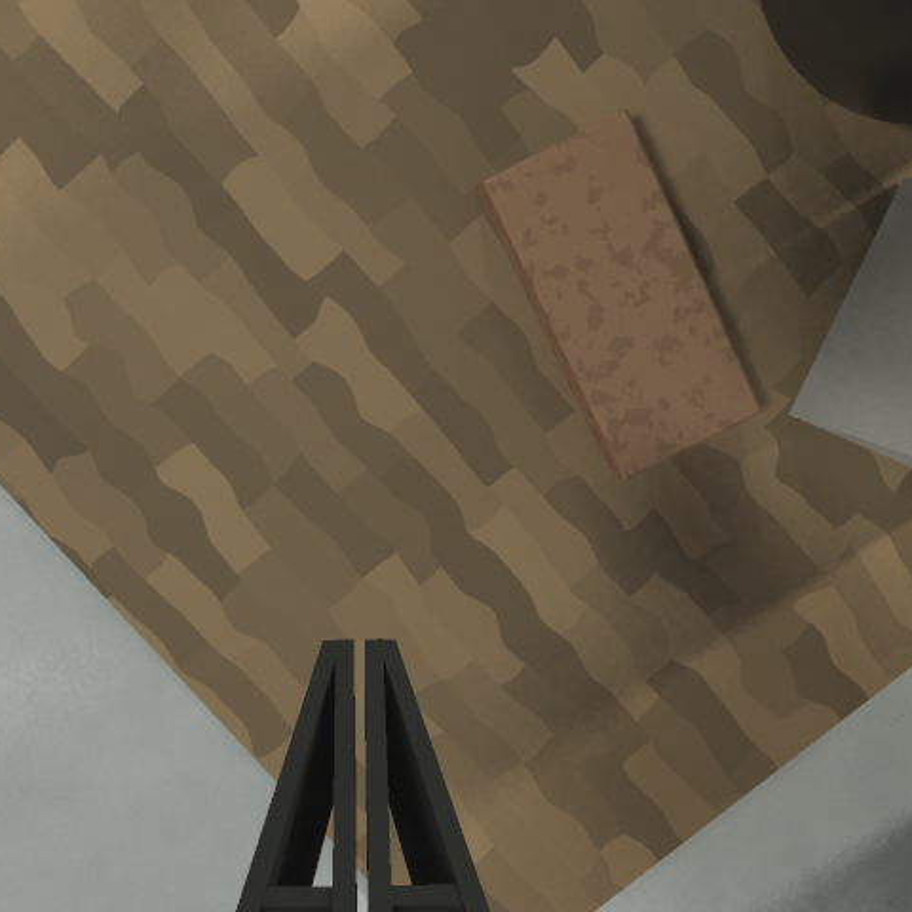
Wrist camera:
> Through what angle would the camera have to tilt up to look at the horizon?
78°
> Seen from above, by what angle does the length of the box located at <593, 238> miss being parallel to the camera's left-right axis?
64°
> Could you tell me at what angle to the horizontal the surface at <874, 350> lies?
90°
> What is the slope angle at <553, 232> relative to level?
0°
